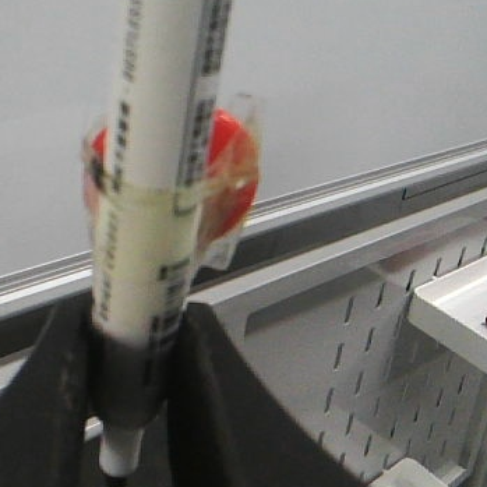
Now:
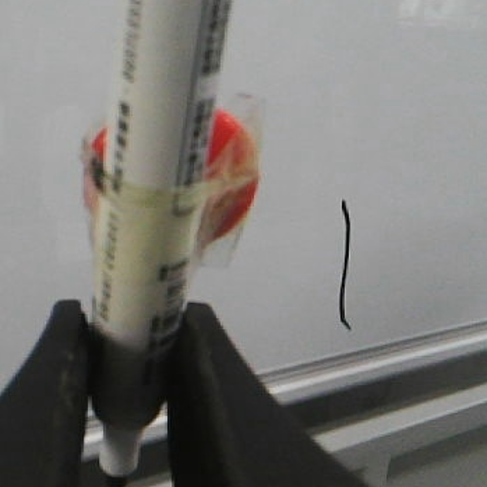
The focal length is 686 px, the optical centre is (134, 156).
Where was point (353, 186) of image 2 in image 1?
hidden
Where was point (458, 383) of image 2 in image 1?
[310, 243]
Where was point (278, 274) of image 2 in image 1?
hidden
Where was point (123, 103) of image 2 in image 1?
moved
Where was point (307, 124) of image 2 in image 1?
out of view
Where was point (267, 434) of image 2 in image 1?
on the gripper
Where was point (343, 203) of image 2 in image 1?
hidden
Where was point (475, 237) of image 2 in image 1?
[321, 104]
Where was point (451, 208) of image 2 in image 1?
[298, 75]
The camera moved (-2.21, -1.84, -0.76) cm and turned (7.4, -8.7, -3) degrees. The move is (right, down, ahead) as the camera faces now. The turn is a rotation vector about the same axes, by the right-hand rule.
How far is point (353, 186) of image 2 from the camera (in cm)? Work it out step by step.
Match in image 1: hidden, so can't triangulate
Estimated depth ≈ 33.8 cm
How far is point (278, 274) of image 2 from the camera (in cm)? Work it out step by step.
Match in image 1: hidden, so can't triangulate
Estimated depth ≈ 33.0 cm
